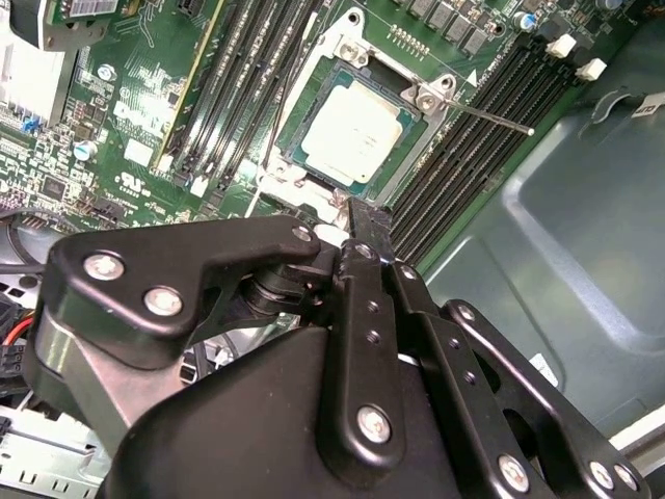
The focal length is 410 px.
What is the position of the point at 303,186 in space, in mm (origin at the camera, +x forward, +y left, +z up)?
(228, 15, 34)

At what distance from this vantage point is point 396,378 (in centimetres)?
7.6

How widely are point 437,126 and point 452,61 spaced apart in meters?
0.032

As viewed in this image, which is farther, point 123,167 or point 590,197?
point 123,167

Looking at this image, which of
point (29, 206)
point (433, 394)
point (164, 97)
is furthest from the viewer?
point (29, 206)

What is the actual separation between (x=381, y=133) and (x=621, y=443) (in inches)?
6.33

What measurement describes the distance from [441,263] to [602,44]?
0.459 ft

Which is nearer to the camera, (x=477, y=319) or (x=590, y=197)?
(x=477, y=319)

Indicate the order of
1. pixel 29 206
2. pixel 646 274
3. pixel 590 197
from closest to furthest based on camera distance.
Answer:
pixel 646 274 < pixel 590 197 < pixel 29 206

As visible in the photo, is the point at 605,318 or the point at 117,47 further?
the point at 117,47

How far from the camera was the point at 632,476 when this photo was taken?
0.085m

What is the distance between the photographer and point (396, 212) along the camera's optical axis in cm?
24.4

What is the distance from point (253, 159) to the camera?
0.742 ft

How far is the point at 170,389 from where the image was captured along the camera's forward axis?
0.220ft

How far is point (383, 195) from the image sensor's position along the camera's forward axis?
9.38 inches

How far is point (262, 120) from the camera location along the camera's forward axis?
0.703 feet

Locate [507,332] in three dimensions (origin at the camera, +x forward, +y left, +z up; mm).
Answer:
(186, -80, -39)

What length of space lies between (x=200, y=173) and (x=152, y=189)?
1.50 inches

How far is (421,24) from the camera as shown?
0.631 feet

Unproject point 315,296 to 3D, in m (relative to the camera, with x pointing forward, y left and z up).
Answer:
(0.116, 0.004, -0.014)

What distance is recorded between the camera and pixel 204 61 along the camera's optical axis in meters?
0.179

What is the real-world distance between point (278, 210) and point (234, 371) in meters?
0.181

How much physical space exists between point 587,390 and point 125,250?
0.151m
